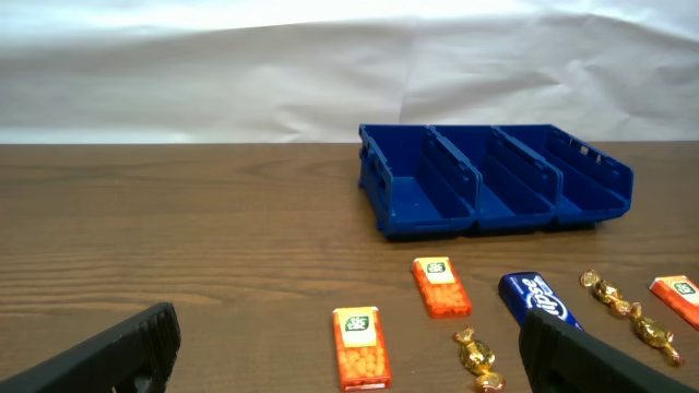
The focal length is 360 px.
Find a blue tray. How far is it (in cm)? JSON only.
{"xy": [457, 179], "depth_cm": 40.7}
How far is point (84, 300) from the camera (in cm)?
30.7
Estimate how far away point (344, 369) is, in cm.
25.5
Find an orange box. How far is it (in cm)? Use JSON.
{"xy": [360, 344], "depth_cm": 27.1}
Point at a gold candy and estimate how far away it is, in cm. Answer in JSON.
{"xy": [476, 354], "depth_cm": 27.4}
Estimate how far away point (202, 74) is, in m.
0.543
